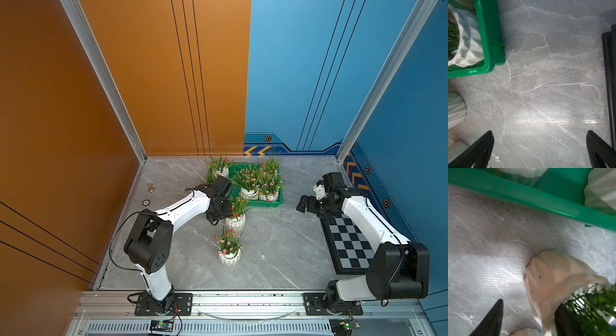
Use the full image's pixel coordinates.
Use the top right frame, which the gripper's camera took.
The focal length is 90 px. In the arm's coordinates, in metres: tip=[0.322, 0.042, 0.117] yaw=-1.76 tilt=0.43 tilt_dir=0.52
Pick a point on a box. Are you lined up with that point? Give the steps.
Box: at (489, 36)
Where the gripper would land: (555, 100)
Error right in the picture ≈ -0.103 m
Error up in the picture ≈ 0.111 m
Picture right, in the arm's axes = (cos(yaw), sin(yaw)) = (cos(-1.76), sin(-1.76)) = (-0.188, -0.982)
Picture up, in the arm's axes = (-sin(yaw), cos(yaw)) = (0.982, -0.188)
Move = error right * picture right + error up * picture up = -0.103 * (-0.188, -0.982) + 0.111 * (0.982, -0.188) = (0.128, 0.080) m
Target = tip + move = (0.322, 0.042) + (0.128, 0.080) = (0.450, 0.122) m
Length of the move = sqrt(0.128^2 + 0.080^2) = 0.151 m
Lined up (within 0.02 m)? 0.151 >= 0.02, so no
